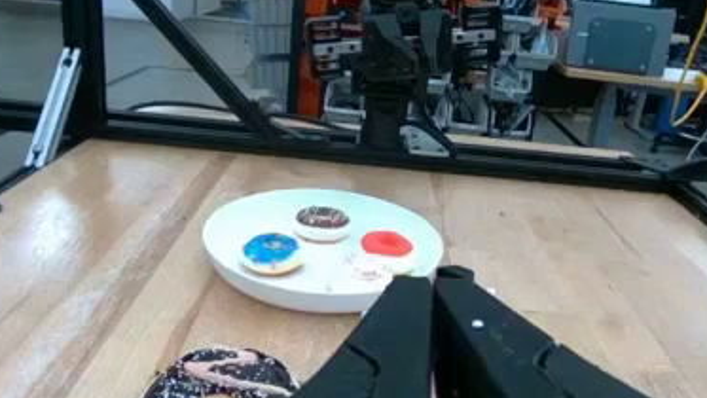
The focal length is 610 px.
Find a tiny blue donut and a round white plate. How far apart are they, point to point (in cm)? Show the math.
Tiny blue donut: pixel (271, 249), depth: about 46.7 cm
Round white plate: pixel (313, 289), depth: about 43.4 cm
Offset in the image plane: about 4.3 cm
Depth offset = 46.7 - 43.4 = 3.3 cm
Straight-line distance = sqrt(offset in the image plane^2 + depth offset^2) = sqrt(4.3^2 + 3.3^2) = 5.4 cm
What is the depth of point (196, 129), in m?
0.744
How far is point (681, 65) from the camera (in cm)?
232.4
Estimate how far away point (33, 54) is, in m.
3.498
